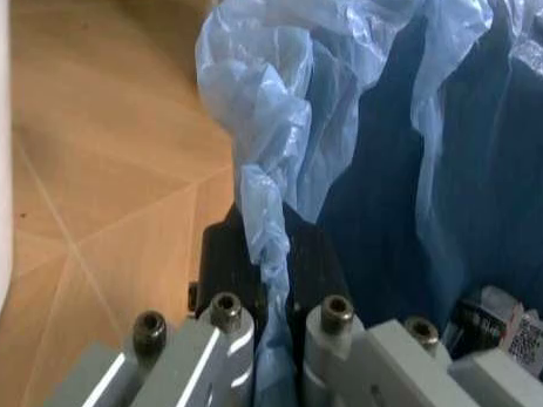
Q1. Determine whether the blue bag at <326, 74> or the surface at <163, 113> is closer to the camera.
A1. blue bag at <326, 74>

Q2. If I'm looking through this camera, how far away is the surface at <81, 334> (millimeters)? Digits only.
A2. 395

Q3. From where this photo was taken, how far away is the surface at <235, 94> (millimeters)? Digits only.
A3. 121

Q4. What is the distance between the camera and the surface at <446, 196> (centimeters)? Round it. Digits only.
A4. 22

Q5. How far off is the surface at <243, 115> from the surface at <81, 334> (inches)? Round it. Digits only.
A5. 14

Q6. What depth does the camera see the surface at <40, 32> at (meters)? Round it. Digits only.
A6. 0.63

